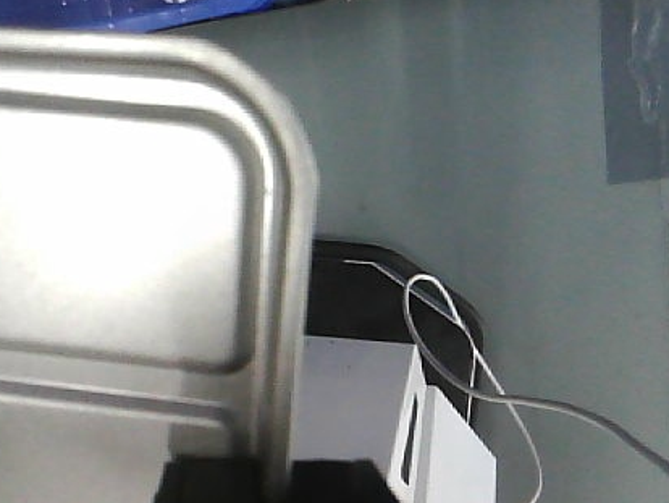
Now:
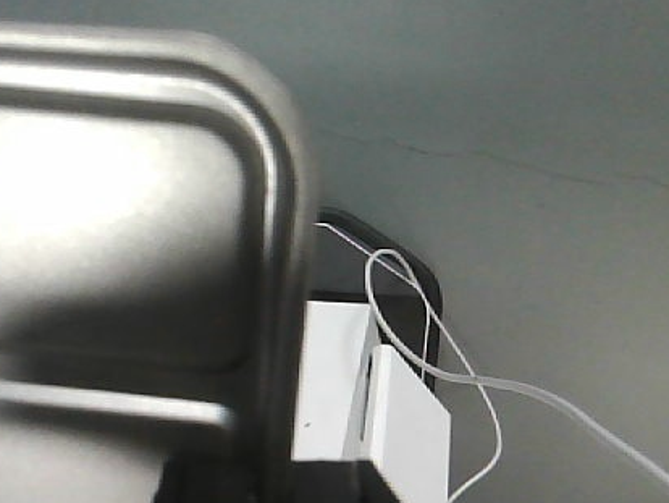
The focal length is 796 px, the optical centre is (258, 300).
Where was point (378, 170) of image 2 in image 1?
[435, 214]
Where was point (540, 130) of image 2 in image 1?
[602, 178]
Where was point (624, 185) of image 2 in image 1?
out of view
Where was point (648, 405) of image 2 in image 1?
out of view
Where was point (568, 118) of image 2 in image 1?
[630, 167]
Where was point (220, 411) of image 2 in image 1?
moved
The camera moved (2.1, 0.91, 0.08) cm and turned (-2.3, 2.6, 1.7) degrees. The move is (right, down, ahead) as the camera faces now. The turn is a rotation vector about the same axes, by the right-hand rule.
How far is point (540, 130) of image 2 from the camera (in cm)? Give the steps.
Match in image 1: (602, 178)
Lens distortion: small
With the camera's turn undone = (602, 178) rotated by (2.3, -2.6, -1.7) degrees = (558, 138)
Disparity in x = 558 - 540 = 18 px
Pixels from centre = 558 - 258 = 300 px
Depth = (focal length * move right - pixels from centre * move ahead) / disparity = (796 * 2.1 - 300 * 0.08) / 18 = (1671.6 - 24) / 18 = 1647.6 / 18 = 91.5 cm
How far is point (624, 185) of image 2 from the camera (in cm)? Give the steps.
Match in image 1: out of view, so can't triangulate
Depth: about 91.9 cm
